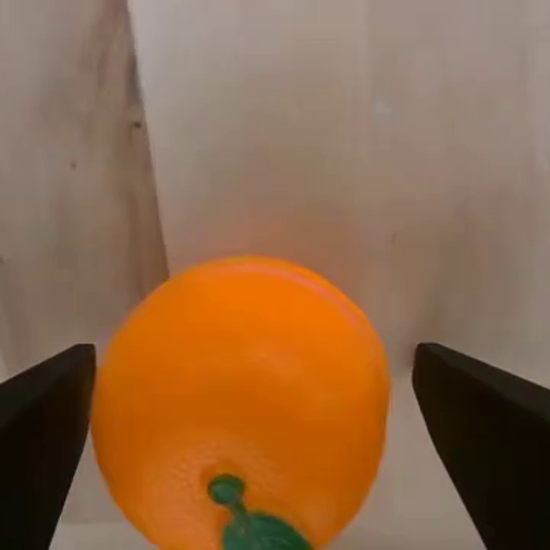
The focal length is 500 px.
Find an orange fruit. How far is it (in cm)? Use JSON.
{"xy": [242, 388], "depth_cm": 7.8}
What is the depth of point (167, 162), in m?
0.11
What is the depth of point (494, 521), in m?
0.08
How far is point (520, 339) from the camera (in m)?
0.11
